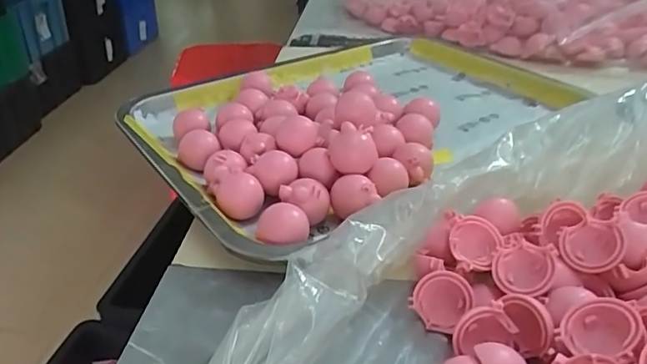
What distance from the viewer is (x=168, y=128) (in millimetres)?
454

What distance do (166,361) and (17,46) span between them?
1.92 m

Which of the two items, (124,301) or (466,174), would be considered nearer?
(466,174)

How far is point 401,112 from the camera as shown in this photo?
42.0cm

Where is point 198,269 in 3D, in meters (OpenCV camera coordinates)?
(-0.072, 0.050, 0.305)

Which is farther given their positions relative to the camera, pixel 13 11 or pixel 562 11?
pixel 13 11

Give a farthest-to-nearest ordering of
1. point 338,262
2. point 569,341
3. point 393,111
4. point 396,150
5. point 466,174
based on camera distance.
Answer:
1. point 393,111
2. point 396,150
3. point 466,174
4. point 338,262
5. point 569,341

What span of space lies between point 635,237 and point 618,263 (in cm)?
1.9

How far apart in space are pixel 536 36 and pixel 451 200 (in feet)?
1.27

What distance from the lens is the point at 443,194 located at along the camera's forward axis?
0.29 meters

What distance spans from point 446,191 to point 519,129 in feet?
0.26

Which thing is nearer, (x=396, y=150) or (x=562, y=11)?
(x=396, y=150)

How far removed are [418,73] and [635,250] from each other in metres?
0.34

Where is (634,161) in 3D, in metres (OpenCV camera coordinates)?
(0.189, -0.012, 0.325)

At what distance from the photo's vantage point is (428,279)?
10.54 inches

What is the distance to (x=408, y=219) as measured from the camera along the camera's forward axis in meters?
0.29

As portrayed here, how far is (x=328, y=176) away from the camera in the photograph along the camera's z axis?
35.0cm

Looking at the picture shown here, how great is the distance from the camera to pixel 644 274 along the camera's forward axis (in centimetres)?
26.1

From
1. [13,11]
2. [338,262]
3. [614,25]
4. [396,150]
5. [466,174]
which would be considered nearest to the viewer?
[338,262]

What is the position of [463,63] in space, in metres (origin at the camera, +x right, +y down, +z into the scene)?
(0.141, -0.120, 0.539)

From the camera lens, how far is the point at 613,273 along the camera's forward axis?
0.26 metres

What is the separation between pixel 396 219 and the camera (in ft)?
0.94

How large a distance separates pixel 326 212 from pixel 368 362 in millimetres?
113
